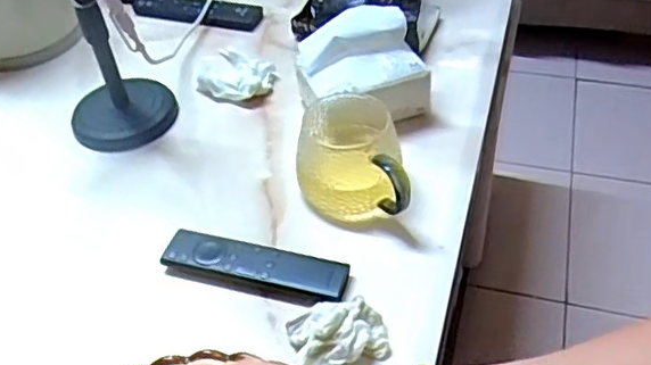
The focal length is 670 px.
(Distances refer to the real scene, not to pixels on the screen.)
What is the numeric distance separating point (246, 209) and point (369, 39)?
207 millimetres

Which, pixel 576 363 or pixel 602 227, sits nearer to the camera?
pixel 576 363

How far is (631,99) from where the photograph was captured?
1.479m

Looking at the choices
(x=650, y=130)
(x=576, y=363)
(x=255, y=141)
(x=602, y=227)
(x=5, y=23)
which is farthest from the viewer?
(x=650, y=130)

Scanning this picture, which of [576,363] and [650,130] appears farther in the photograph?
[650,130]

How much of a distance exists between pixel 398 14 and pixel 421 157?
14.8 cm

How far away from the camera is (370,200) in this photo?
597 mm

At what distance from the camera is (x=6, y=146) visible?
2.368ft

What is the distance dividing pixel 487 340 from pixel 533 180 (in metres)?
0.331

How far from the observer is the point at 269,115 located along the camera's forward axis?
2.396 ft

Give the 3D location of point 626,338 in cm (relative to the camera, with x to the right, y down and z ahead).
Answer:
(15.7, 8.2, 35.0)

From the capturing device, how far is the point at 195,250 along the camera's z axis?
58.2cm

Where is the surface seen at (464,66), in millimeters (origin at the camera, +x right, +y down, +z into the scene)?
(160, -133, 765)

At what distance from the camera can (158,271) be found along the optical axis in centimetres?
58.5

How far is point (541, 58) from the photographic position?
1516 mm

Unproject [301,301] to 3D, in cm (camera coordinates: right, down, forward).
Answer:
(-2.0, 9.6, 54.7)

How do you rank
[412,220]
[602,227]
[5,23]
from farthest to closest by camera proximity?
[602,227], [5,23], [412,220]

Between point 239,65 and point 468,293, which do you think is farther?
point 468,293

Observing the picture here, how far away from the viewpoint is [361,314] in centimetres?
51.3

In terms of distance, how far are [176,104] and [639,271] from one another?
37.24 inches

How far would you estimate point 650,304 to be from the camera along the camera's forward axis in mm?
1267

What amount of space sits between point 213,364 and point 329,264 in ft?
0.492

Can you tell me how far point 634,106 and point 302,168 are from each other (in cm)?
113.9
